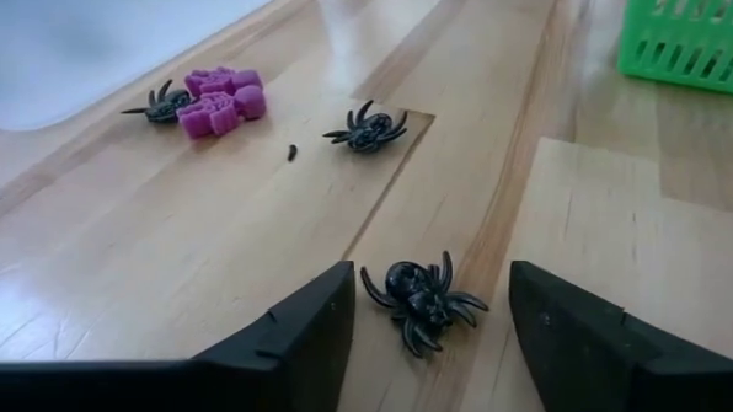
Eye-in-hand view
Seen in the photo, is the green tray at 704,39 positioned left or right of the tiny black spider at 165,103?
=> right
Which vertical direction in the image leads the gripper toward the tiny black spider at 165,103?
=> up
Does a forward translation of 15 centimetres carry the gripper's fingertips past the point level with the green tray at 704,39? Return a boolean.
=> true
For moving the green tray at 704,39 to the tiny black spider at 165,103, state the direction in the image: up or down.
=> down
